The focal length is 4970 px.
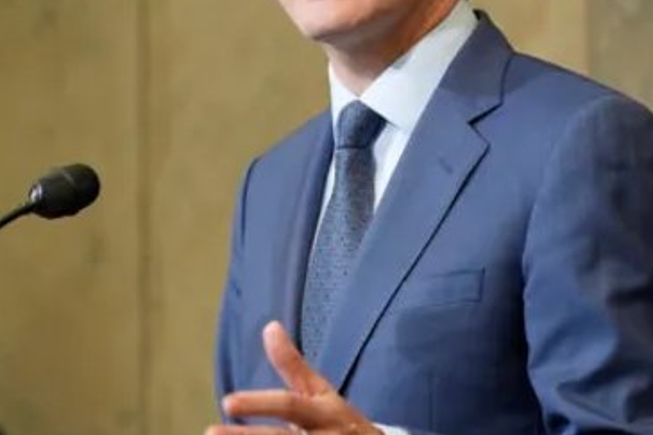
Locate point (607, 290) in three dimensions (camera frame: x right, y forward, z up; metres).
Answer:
(0.28, 4.97, -0.07)

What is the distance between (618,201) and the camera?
5106 mm

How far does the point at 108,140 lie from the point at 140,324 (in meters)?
0.55

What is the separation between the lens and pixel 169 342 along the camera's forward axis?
12316mm

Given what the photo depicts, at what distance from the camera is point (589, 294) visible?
496 centimetres

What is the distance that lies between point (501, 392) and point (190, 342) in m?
7.07

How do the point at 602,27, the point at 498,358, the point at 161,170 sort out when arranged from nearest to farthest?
the point at 498,358 → the point at 602,27 → the point at 161,170

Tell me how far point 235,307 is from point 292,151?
0.71 ft

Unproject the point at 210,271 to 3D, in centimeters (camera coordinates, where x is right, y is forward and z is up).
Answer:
(-28, 1206, -13)

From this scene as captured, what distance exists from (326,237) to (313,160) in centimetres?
27

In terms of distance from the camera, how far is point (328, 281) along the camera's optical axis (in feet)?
17.8

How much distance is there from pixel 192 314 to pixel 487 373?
7.06 metres

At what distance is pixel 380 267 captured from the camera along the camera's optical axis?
5.23 metres

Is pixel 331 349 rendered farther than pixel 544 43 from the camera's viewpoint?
No

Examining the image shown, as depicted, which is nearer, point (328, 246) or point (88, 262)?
point (328, 246)

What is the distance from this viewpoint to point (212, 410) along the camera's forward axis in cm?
1200

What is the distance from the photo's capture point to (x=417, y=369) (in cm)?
511

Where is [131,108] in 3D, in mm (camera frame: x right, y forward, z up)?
(-497, 12670, 278)

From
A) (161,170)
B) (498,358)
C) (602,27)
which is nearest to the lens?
(498,358)

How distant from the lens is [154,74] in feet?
41.3

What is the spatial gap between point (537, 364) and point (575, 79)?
481 mm

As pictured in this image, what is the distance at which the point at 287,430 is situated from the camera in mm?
4125

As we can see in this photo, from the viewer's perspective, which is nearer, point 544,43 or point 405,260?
point 405,260
